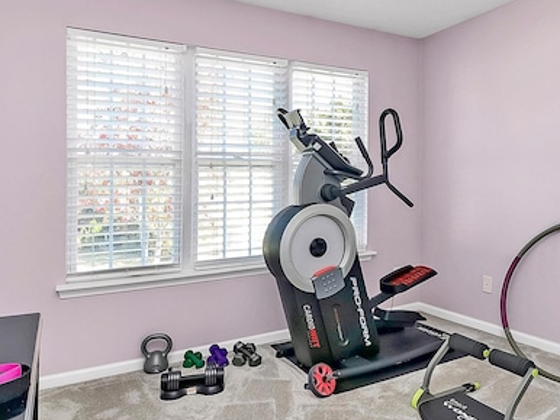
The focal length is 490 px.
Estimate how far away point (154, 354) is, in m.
3.000
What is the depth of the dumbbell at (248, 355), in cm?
314.8
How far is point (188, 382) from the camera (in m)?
2.703
